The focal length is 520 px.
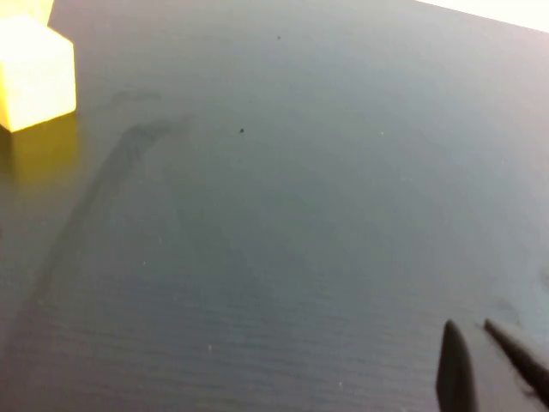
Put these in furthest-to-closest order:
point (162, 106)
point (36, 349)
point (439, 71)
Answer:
point (439, 71) → point (162, 106) → point (36, 349)

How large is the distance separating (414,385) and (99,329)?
0.304ft

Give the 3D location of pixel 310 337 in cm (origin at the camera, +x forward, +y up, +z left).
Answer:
(15.9, -3.9, -1.3)

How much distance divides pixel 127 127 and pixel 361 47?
0.572 feet

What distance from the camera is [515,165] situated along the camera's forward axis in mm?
260

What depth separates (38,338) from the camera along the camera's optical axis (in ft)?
0.461

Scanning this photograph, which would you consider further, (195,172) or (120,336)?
(195,172)

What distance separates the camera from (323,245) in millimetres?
190

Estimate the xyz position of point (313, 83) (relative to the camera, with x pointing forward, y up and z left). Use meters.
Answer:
(0.280, 0.069, -0.025)

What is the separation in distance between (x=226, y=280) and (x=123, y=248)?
0.115 ft

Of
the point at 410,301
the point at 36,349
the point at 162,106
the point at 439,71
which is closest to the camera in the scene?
the point at 36,349

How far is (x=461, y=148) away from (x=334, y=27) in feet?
0.432

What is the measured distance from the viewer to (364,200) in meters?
0.214

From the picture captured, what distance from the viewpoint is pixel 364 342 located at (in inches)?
6.39

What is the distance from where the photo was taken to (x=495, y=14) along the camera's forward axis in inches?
17.30

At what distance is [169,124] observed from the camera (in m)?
0.225

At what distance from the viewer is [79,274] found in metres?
0.158

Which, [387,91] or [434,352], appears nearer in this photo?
[434,352]

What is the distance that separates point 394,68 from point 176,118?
0.498 feet

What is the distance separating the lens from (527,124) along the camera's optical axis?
0.297 metres

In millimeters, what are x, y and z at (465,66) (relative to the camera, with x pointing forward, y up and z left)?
(339, 95, -128)

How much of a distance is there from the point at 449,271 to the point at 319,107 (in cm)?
11.0
